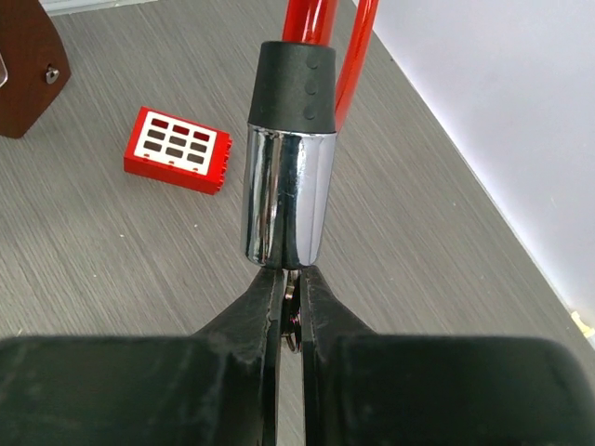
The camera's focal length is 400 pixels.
Question: What's the front-to-back distance from the surface at (554, 50) to the surface at (486, 91), relative to the camera?
A) 7.7 in
B) 5.1 in
C) 3.3 in
Answer: C

Question: Now find how far the surface at (416, 180) is from the surface at (486, 91).
A) 3.6 in
B) 11.3 in
C) 19.8 in
D) 6.4 in
Answer: D

Question: Please report the distance between the lens and the surface at (387, 326).
A) 18.5 in
B) 4.7 in
C) 2.4 in
D) 9.3 in
Answer: A

Question: Compare the surface at (540, 306) with the surface at (45, 98): which one is closer to the camera?
A) the surface at (540, 306)
B) the surface at (45, 98)
Answer: B

Question: What is the true 3D distance from the surface at (387, 326) to the surface at (540, 306)?
A) 10.5 in
B) 2.4 in
C) 6.5 in
D) 4.0 in
Answer: A

